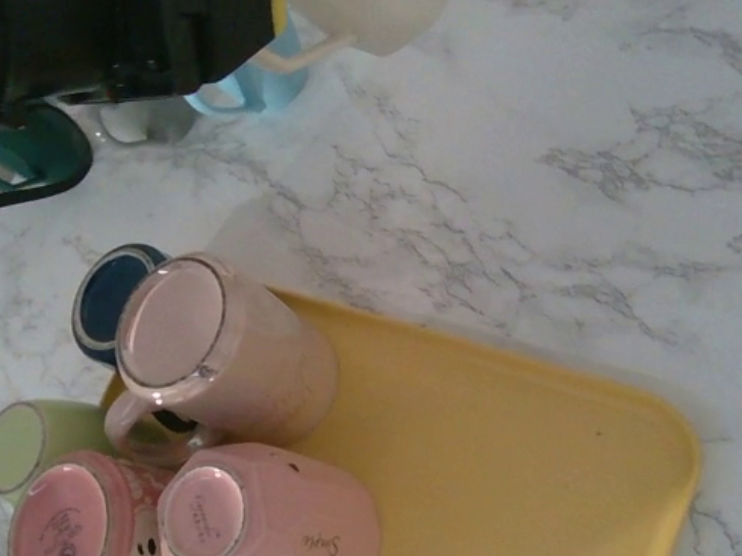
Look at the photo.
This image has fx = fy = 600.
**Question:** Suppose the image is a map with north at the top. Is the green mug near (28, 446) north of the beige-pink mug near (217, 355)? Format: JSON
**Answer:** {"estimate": "no"}

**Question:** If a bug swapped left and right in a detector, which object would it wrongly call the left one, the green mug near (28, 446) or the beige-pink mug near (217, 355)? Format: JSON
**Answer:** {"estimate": "the beige-pink mug"}

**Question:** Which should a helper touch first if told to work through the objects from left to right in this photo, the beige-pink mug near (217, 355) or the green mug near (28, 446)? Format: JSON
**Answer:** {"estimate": "the green mug"}

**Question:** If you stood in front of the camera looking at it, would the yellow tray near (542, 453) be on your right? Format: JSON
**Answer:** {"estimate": "no"}

